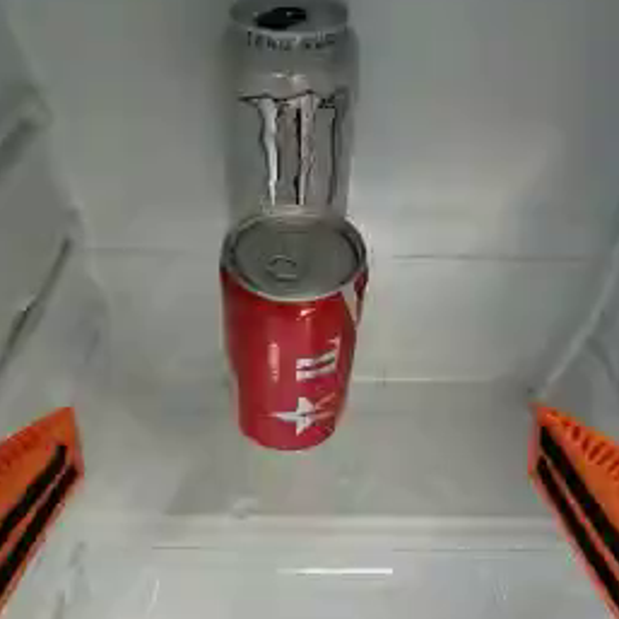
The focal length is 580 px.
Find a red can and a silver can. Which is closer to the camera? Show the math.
Red can: at (295, 270), depth ≈ 20.9 cm
Silver can: at (290, 44), depth ≈ 24.3 cm
Compare the depths: 20.9 < 24.3
Closer to the camera: red can
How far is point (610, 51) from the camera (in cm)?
30.7
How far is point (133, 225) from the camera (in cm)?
38.2
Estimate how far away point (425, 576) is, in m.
0.402
